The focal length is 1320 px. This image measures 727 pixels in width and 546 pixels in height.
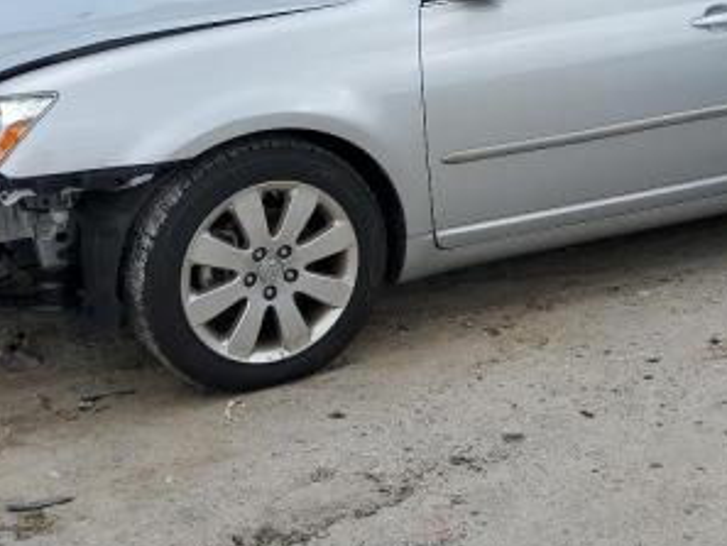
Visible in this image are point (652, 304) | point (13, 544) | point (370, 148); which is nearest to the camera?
point (13, 544)

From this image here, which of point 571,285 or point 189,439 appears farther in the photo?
point 571,285

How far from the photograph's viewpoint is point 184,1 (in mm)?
3927

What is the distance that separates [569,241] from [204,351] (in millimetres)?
1270

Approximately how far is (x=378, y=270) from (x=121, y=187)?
0.83 meters

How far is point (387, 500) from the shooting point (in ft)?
10.8

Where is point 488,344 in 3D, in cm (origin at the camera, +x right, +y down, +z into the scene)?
(39, 22, 417)

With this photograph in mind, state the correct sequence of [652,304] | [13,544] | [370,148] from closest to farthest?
[13,544] < [370,148] < [652,304]

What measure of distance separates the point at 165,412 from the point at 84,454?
0.29m

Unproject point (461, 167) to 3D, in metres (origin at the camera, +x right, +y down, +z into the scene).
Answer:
(0.29, -0.31, 3.90)

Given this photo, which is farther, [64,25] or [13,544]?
[64,25]

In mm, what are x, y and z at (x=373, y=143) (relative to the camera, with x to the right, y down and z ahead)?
(28, -368, 3732)

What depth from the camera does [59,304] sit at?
3656 millimetres

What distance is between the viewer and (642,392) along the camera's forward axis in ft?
12.5

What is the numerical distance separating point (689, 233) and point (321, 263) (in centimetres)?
187

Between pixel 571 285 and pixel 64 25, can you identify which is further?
pixel 571 285

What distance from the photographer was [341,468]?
11.3 ft

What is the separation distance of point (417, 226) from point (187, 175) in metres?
0.74

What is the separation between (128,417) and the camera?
3.77 m

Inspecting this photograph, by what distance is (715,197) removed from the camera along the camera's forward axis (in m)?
4.46

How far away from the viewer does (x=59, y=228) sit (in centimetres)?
357

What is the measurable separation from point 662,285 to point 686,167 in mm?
481

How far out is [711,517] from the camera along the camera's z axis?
3162 mm
